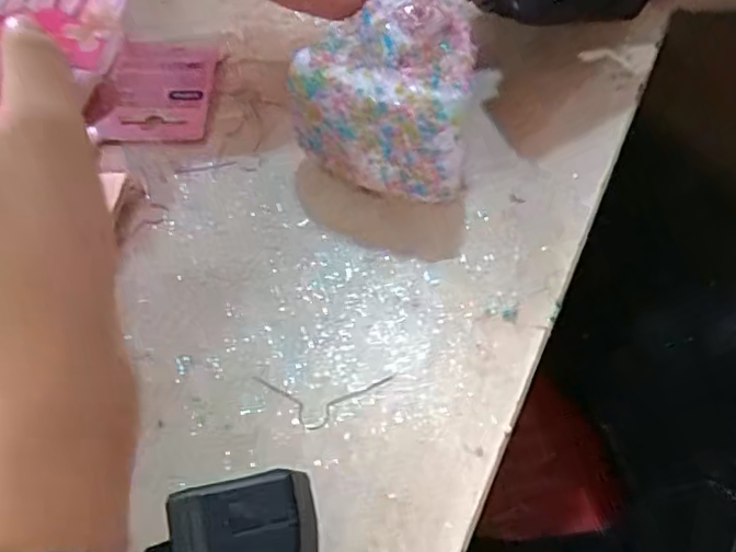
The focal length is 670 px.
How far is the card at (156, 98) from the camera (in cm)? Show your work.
Edge pixels: (99, 136), (216, 49)
Physical size ≈ 6.5 cm
Apparent size = sqrt((216 - 99)^2 + (136 - 49)^2) = 146 px
Depth = focal length * physical size / apparent size = 670 * 6.5 / 146 = 29.8 cm
